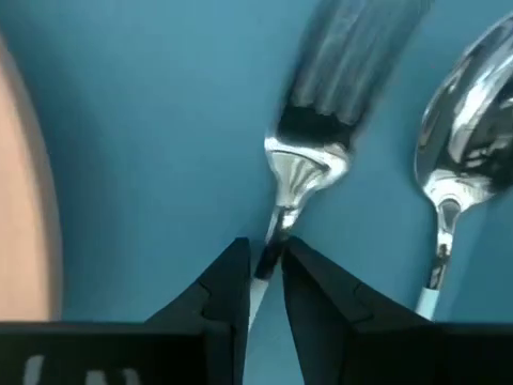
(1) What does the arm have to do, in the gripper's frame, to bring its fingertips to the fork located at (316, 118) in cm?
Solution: Right 1.2 cm; up 4.2 cm; back 0.0 cm.
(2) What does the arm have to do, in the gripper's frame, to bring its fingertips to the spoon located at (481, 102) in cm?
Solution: Right 5.2 cm; up 4.7 cm; back 0.6 cm.
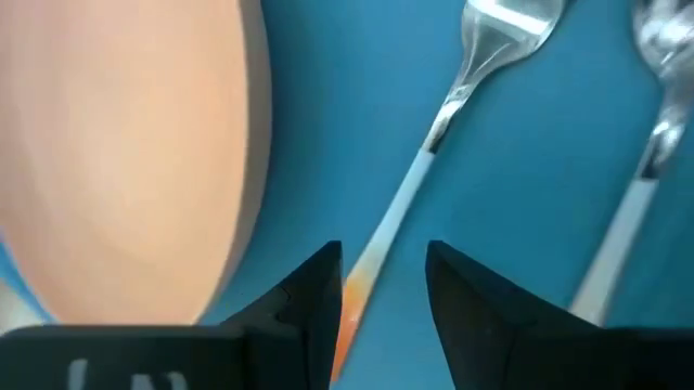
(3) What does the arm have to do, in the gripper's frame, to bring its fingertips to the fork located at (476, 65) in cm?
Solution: Right 2.8 cm; up 5.6 cm; forward 2.0 cm.
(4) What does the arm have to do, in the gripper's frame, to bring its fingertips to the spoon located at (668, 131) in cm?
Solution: Right 7.2 cm; up 4.0 cm; back 0.5 cm.
